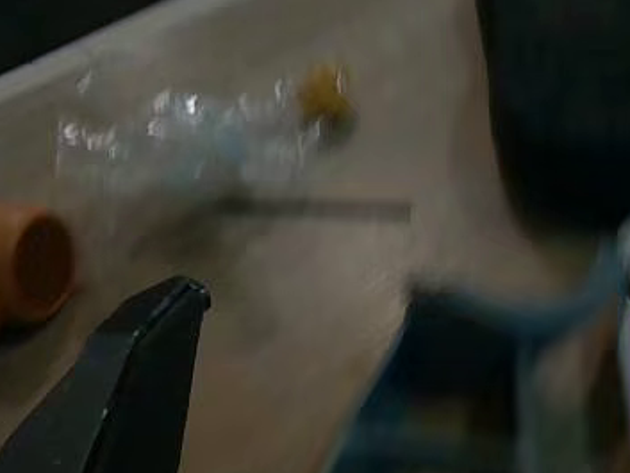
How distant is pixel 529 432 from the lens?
176 mm

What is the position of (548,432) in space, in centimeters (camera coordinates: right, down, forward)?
(6.3, 5.3, 19.2)

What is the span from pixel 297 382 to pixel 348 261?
5.2 centimetres

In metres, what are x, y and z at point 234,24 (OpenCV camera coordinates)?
(-0.043, -0.113, 0.380)

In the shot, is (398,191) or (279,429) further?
(398,191)

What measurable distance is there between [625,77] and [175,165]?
166mm

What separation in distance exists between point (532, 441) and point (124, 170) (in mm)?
175

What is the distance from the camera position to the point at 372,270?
0.805 feet

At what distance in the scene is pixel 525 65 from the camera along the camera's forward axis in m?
0.26

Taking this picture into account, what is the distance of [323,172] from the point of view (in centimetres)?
28.5

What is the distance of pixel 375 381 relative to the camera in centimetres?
18.4

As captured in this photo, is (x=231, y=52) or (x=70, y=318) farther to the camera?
(x=231, y=52)

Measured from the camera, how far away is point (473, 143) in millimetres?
280

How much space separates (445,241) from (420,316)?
0.06m

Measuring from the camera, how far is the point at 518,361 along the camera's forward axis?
0.19m

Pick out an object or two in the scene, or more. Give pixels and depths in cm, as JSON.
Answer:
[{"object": "grey bracket", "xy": [414, 466], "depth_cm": 18.4}]

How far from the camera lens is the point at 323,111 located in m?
0.30

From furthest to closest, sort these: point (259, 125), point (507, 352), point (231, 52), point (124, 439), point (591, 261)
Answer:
point (231, 52) > point (259, 125) > point (591, 261) > point (507, 352) > point (124, 439)
